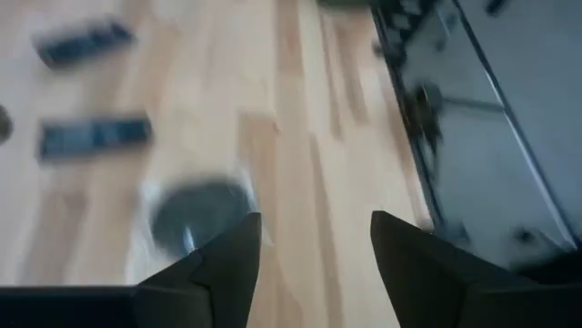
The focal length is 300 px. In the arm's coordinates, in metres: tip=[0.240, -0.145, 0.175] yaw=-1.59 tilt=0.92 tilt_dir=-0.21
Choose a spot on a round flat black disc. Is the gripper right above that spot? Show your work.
Round flat black disc: pixel (194, 212)
Where the gripper would land: (252, 295)
Gap right in the image ≈ -0.066 m
Gap up in the image ≈ 0.077 m
Image right, in the arm's axes = (cos(yaw), sin(yaw)) = (cos(-1.59), sin(-1.59)) = (-0.019, -1.000)
Image up, in the arm's axes = (-sin(yaw), cos(yaw)) = (1.000, -0.019)
Move = gap right × image right + gap up × image up = -0.066 × (-0.019, -1.000) + 0.077 × (1.000, -0.019) = (0.078, 0.065) m
Goal = tip + move = (0.240, -0.145) + (0.078, 0.065) = (0.318, -0.080) m
Length of the move = √(0.078² + 0.065²) = 0.102 m
Lined up (within 0.02 m)? 0.102 ≥ 0.02, so no
